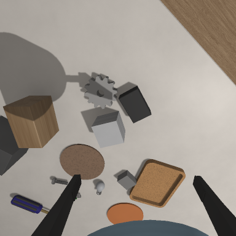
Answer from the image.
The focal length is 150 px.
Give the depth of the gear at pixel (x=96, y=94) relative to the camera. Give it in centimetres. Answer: 26.1 centimetres
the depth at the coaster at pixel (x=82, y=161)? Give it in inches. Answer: 13.5 inches
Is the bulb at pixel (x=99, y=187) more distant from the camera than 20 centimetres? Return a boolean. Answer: true
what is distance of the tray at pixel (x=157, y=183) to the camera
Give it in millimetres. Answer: 351 millimetres
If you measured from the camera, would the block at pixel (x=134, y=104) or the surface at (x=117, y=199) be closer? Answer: the block at pixel (x=134, y=104)
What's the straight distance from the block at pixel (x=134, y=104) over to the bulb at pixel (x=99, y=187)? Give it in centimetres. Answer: 22.2 centimetres
